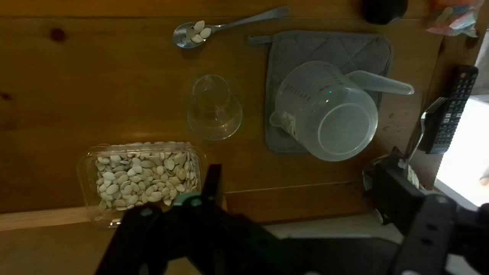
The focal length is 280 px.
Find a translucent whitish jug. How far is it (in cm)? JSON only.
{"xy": [325, 114], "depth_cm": 35.1}
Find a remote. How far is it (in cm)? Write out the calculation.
Location: (442, 120)
Endpoints: (429, 153), (464, 65)
Span in pixels = √((464 - 429)² + (153 - 65)²) = 95 px
Actual span ≈ 17.0 cm
Distance from the camera = focal length · actual span / span in pixels = 280 · 17.0 / 95 = 50.1 cm
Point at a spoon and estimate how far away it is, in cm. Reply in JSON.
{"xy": [279, 12], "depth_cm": 40.8}
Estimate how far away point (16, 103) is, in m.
0.408
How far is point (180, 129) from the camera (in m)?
0.466
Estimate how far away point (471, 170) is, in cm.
74.2
